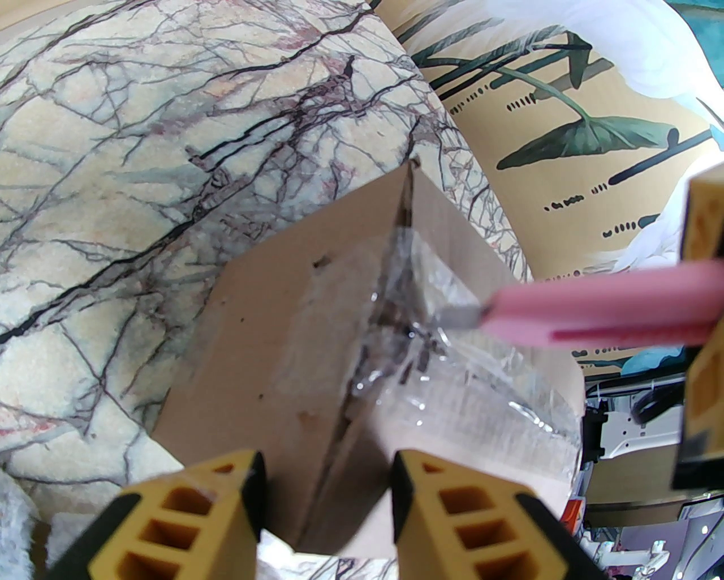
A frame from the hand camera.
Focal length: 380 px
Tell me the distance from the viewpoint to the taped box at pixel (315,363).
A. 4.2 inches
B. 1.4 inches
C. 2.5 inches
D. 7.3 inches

A

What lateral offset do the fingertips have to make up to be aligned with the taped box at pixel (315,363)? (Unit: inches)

right 0.1 inches

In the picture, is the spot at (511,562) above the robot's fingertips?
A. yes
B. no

B

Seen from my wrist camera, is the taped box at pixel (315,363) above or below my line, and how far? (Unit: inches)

up 0.5 inches

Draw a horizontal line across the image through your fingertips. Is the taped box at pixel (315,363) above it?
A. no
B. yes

B

